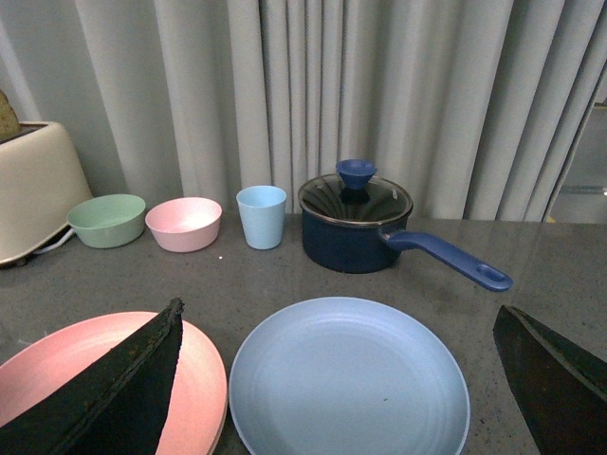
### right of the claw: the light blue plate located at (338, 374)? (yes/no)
yes

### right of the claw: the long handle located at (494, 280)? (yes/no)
yes

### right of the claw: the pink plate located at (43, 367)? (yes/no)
no

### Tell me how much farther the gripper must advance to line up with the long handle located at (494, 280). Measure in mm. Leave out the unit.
224

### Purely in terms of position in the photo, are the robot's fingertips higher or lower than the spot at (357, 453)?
higher

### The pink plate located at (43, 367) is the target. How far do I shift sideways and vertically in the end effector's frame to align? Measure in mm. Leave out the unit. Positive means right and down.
[-265, 230]

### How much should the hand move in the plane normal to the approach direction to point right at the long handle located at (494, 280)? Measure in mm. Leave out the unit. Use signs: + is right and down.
[181, 158]

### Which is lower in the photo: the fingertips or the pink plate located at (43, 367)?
the pink plate located at (43, 367)

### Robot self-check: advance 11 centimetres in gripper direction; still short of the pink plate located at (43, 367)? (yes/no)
yes

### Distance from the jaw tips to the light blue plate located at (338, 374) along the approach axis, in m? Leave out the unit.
0.186

